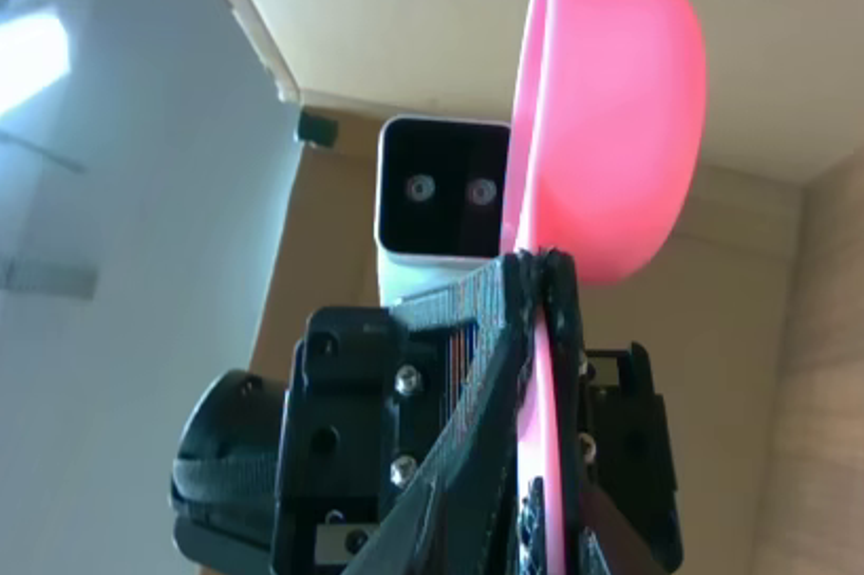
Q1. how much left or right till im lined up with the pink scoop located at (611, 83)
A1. right by 1.8 centimeters

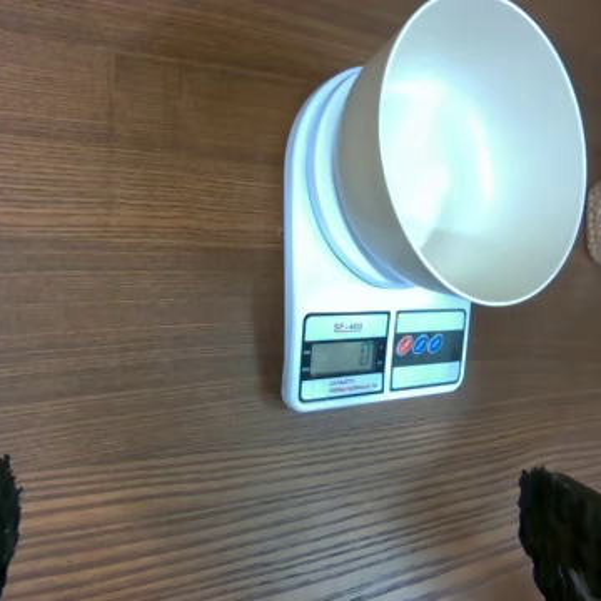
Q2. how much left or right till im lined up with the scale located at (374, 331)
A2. right by 6.0 centimeters

